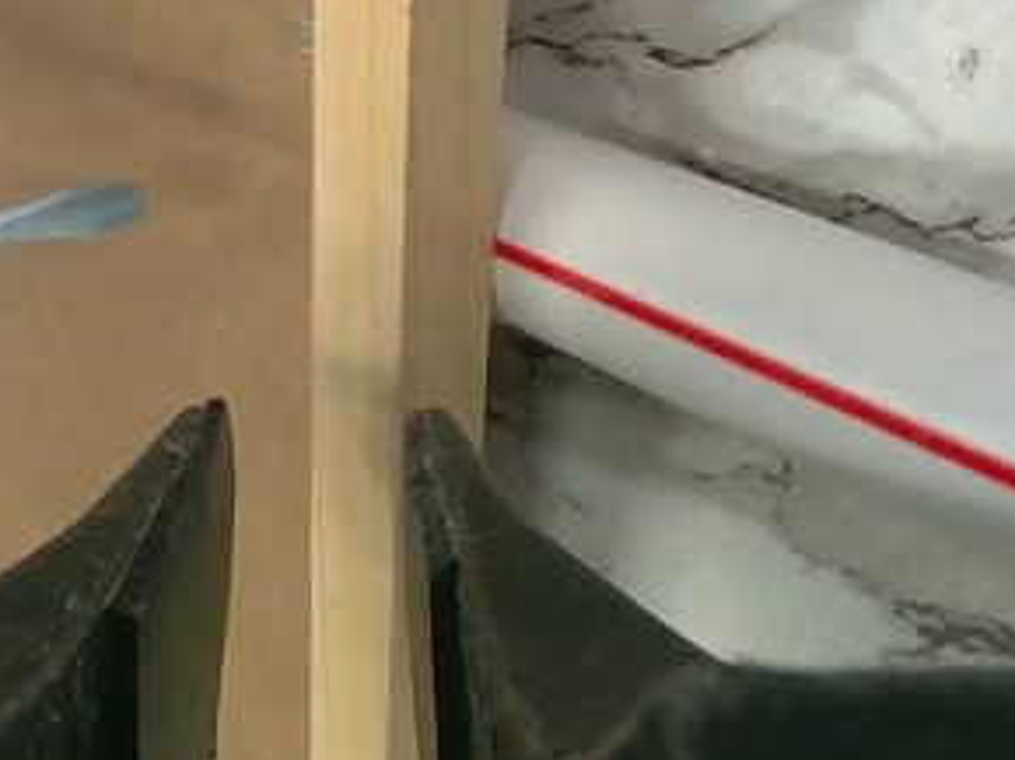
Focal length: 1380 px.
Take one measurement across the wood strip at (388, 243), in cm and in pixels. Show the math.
Actual size ≈ 2.0 cm
Endpoints: (316, 243), (488, 245)
Apparent size = √((488 - 316)² + (245 - 243)²) = 172 px
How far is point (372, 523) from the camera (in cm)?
16.7
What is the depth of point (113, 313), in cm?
21.7
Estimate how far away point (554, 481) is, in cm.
19.5
